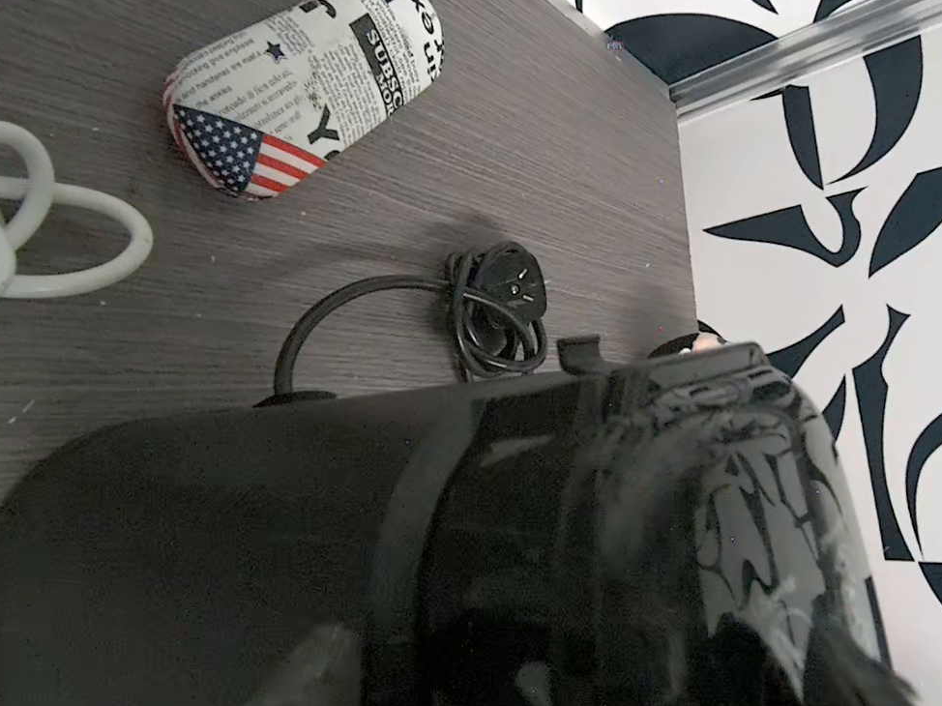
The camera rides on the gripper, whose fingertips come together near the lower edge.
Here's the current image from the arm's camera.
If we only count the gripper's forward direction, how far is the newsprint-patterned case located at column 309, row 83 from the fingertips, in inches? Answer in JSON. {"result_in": 9.3}
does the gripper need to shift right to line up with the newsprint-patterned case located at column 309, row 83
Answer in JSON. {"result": false}
